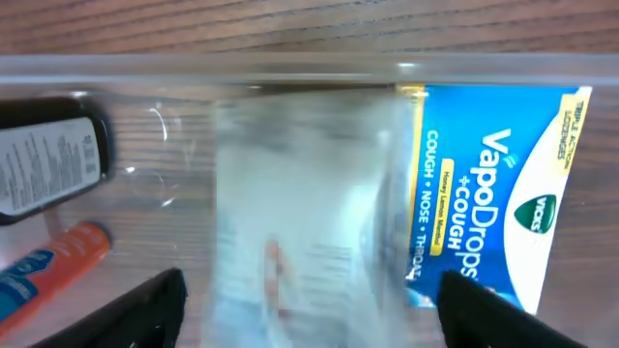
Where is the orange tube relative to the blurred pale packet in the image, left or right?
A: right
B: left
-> B
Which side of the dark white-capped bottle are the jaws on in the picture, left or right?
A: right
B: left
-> A
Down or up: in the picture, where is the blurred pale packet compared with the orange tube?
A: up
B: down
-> A
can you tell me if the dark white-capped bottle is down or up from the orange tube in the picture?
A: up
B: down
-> A
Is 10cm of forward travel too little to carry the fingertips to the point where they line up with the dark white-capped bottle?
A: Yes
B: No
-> B
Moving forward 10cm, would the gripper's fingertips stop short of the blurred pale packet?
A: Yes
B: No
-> B
